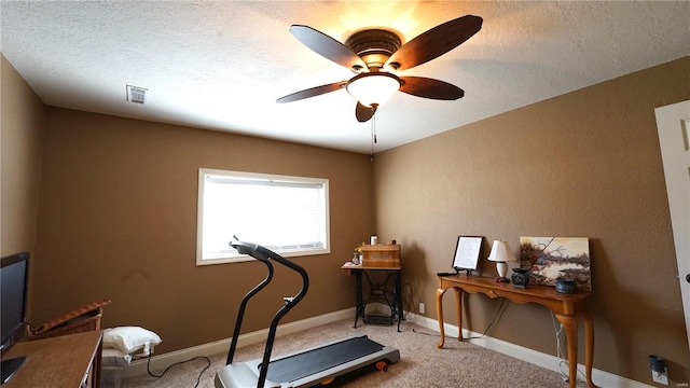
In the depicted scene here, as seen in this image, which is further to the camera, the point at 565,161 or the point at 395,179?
the point at 395,179

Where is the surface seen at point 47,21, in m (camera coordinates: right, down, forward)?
(-1.56, -0.91, 1.54)

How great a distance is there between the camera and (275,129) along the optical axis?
3398 mm

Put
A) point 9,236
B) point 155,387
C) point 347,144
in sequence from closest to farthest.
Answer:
point 9,236 < point 155,387 < point 347,144

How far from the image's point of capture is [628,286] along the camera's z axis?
224 cm

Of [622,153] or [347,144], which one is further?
[347,144]

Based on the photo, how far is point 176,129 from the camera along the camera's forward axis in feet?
10.3

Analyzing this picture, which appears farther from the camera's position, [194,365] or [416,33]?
[194,365]

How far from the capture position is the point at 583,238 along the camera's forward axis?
2.46 meters

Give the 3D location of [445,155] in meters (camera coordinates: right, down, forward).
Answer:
(1.24, -0.47, 3.61)

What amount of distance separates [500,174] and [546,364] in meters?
1.80

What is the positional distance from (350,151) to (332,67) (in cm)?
241

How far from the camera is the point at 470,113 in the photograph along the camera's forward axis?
3055 millimetres

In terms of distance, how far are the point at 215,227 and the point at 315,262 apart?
1.36 metres

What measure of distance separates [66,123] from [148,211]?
3.34 ft

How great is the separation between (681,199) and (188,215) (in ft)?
13.6

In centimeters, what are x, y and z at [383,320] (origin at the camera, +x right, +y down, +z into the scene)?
(50, 167, 386)

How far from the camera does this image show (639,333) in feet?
7.14

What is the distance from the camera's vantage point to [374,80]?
5.18 feet

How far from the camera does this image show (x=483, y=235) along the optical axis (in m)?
3.18

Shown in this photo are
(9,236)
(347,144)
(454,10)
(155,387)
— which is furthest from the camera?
(347,144)

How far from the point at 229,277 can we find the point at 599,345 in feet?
11.5

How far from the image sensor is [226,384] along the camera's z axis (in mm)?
2186
